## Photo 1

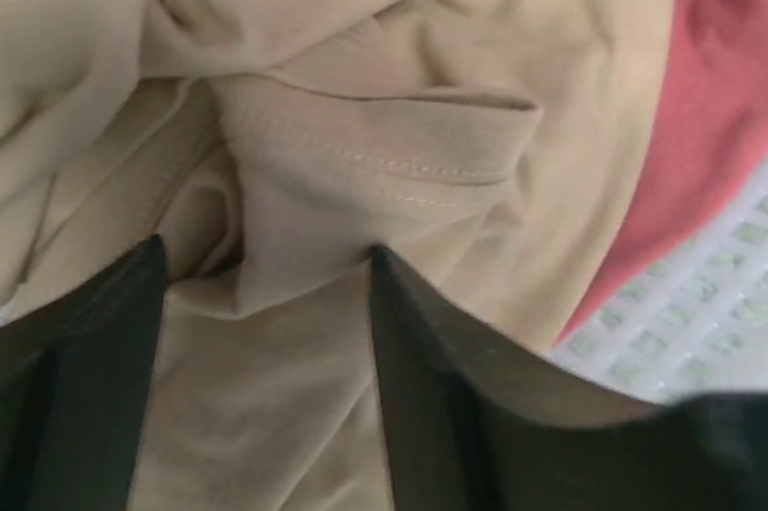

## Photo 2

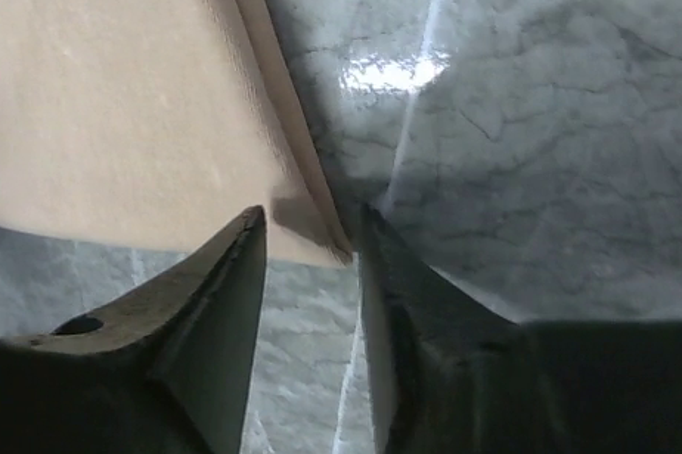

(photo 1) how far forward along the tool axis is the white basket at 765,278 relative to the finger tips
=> about 9 mm
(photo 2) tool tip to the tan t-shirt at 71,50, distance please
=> about 100 mm
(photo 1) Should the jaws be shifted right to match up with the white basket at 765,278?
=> yes
